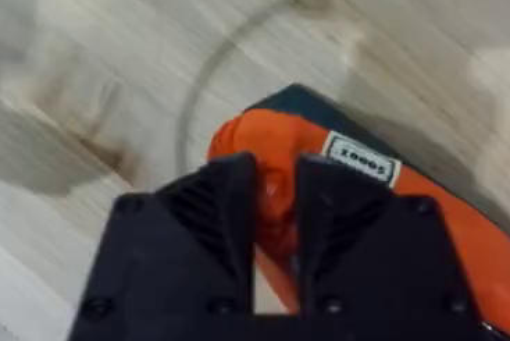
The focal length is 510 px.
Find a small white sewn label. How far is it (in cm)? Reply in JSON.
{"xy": [345, 151], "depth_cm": 25.0}
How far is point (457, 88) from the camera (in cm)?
27.0
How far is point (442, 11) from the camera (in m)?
0.264
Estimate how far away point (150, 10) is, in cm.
28.6
